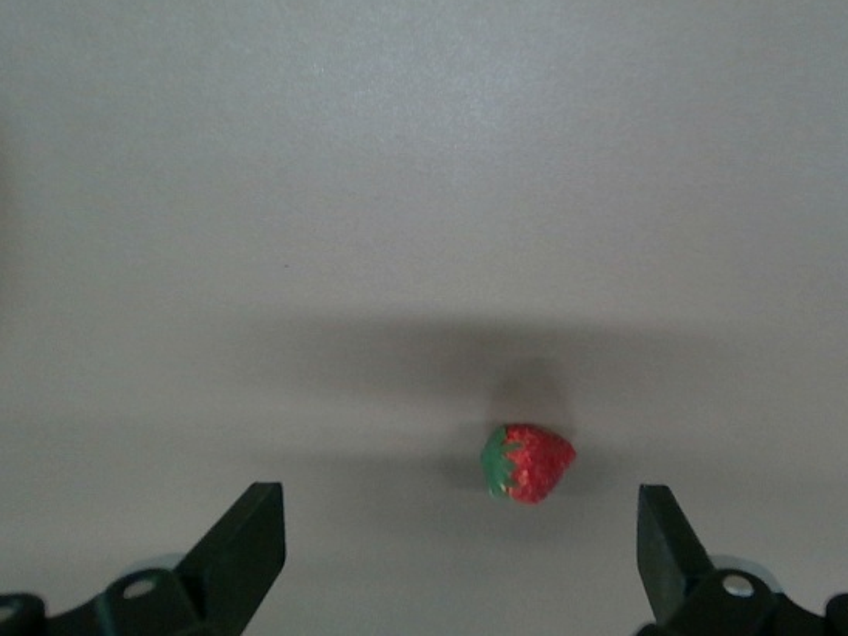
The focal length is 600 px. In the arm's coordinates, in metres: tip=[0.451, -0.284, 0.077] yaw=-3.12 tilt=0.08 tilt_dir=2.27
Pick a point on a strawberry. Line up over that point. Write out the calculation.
Strawberry: at (523, 457)
Where the gripper would land: (465, 392)
Gap right in the image ≈ 0.023 m
Gap up in the image ≈ -0.018 m
Image right, in the arm's axes = (cos(yaw), sin(yaw)) = (cos(-3.12), sin(-3.12)) = (-1.000, -0.022)
Image up, in the arm's axes = (-sin(yaw), cos(yaw)) = (0.022, -1.000)
Move = gap right · image right + gap up · image up = 0.023 · (-1.000, -0.022) + (-0.018) · (0.022, -1.000) = (-0.023, 0.017) m
Goal = tip + move = (0.451, -0.284) + (-0.023, 0.017) = (0.428, -0.267) m
Distance to move = √((-0.023)² + 0.017²) = 0.029 m
Lined up to begin with (within 0.02 m)? 0.029 ≥ 0.02, so no
